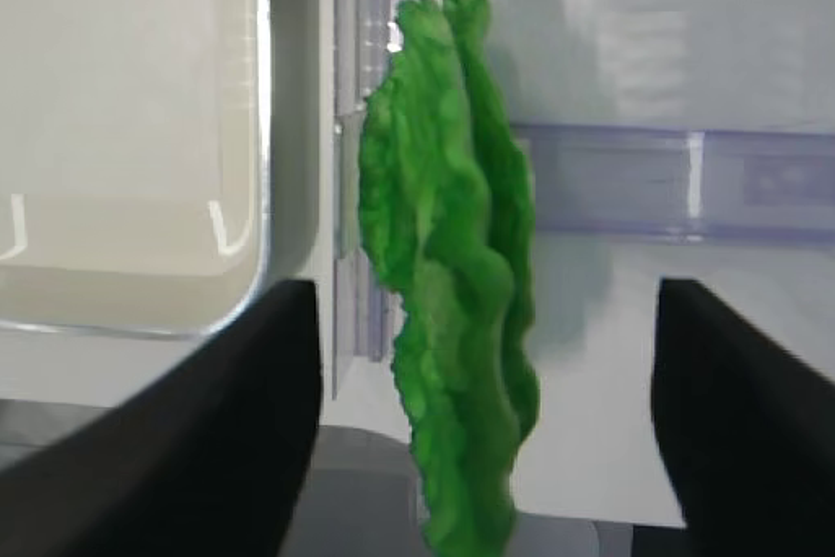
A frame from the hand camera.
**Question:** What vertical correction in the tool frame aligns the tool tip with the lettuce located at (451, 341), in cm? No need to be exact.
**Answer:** 2 down

